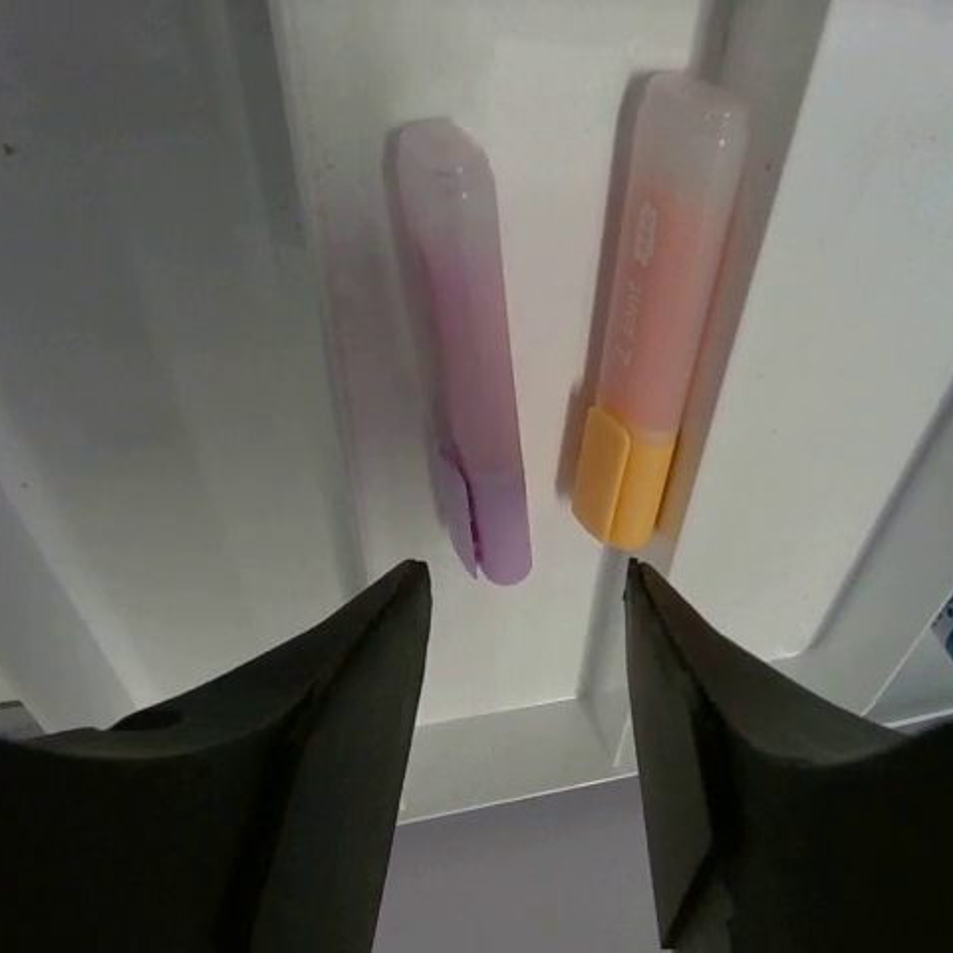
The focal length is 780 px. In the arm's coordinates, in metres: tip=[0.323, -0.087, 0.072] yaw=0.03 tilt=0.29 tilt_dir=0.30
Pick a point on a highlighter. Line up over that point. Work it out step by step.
Highlighter: pixel (691, 128)
Spot straight below the gripper: (475, 414)
Error right in the image ≈ 0.044 m
Error up in the image ≈ 0.063 m
Image right, in the arm's axes = (cos(yaw), sin(yaw)) = (cos(0.03), sin(0.03)) = (1.000, 0.030)
Image up, in the arm's axes = (-sin(yaw), cos(yaw)) = (-0.030, 1.000)
Move = error right × image right + error up × image up = 0.044 × (1.000, 0.030) + 0.063 × (-0.030, 1.000) = (0.042, 0.064) m
New position = tip + move = (0.323, -0.087) + (0.042, 0.064) = (0.365, -0.023) m
Length of the move = √(0.042² + 0.064²) = 0.077 m
Already lined up (within 0.02 m)? 0.077 ≥ 0.02, so no
